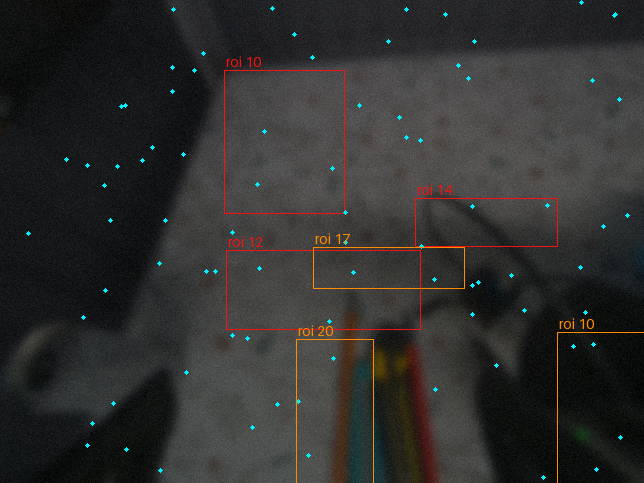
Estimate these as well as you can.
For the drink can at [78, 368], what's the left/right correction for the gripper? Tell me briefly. Probably 17.2cm left.
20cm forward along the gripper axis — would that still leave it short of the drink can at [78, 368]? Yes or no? No
